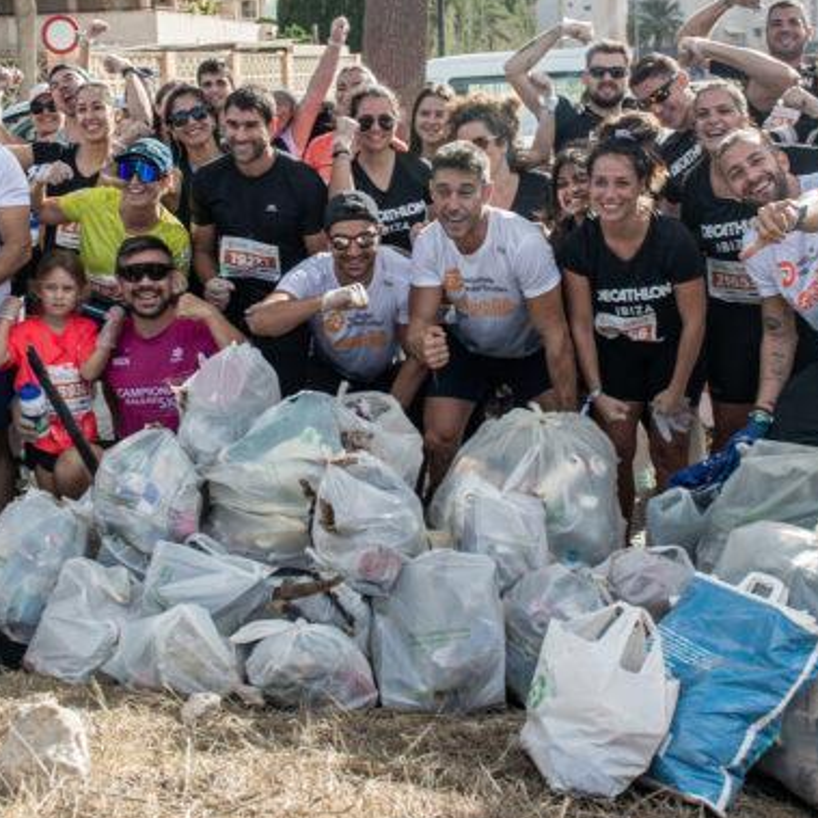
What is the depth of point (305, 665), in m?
4.020
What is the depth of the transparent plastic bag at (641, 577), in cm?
413.3
